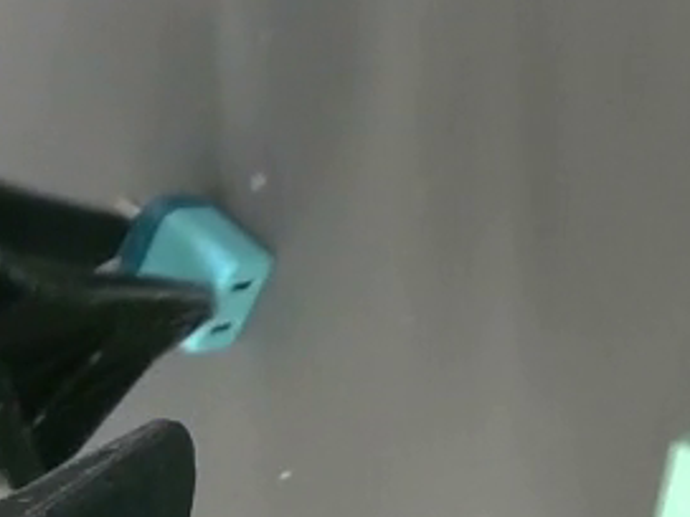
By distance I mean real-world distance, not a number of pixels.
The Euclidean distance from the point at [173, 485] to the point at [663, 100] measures 0.196m.
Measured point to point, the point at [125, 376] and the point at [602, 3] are 0.189m apart.
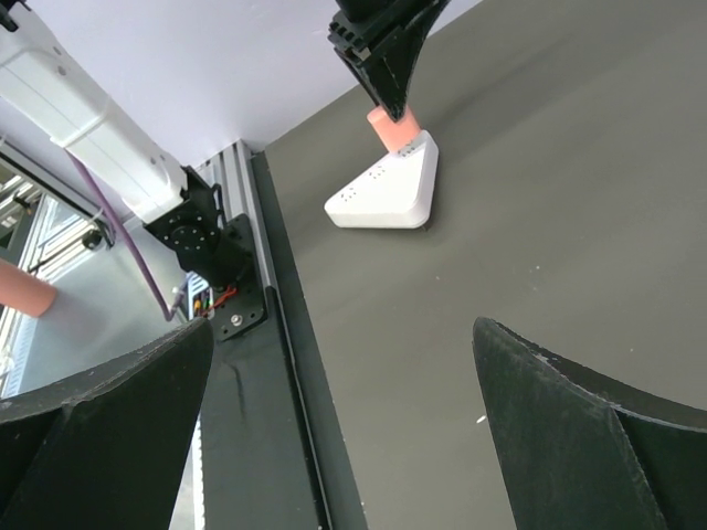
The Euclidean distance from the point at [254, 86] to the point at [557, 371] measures 0.744m.
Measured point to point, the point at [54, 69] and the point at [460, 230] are 0.387m apart.
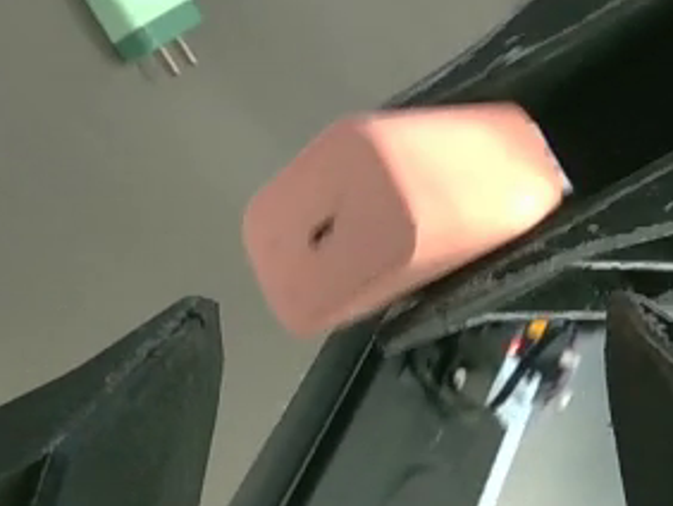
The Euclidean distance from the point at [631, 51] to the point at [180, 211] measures 0.329m.
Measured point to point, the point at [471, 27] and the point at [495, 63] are 0.522m apart.
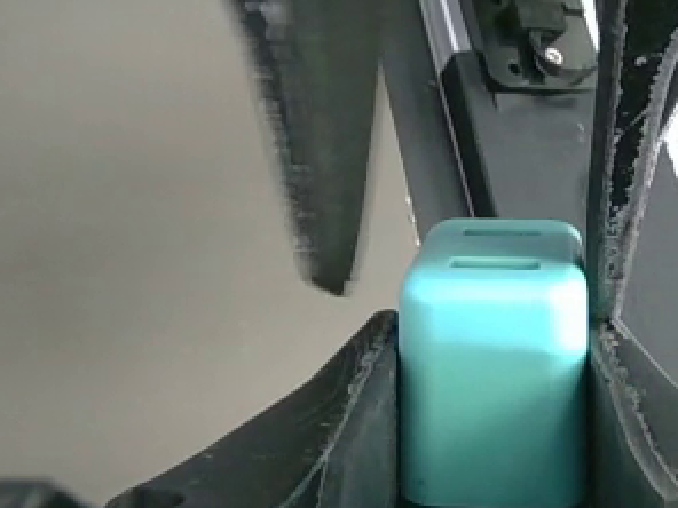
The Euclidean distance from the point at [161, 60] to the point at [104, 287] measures 0.100m.
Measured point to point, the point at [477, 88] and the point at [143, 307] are 0.189m apart.
